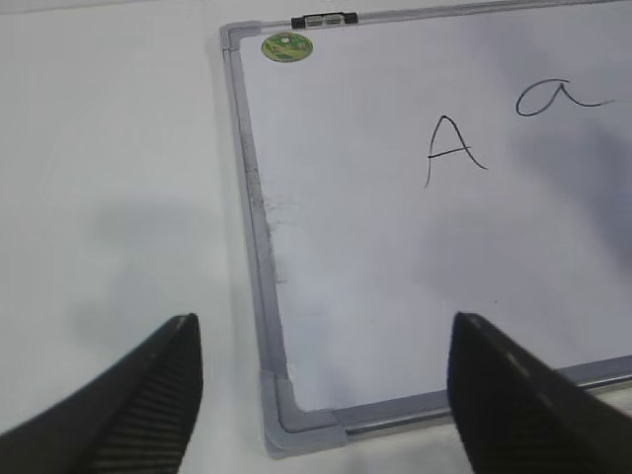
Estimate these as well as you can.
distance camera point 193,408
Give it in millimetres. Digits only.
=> 113
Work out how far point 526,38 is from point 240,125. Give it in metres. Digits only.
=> 0.325
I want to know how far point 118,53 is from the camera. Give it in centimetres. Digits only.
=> 50.1
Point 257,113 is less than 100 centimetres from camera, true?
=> Yes.
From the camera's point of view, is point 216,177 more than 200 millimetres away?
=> Yes.
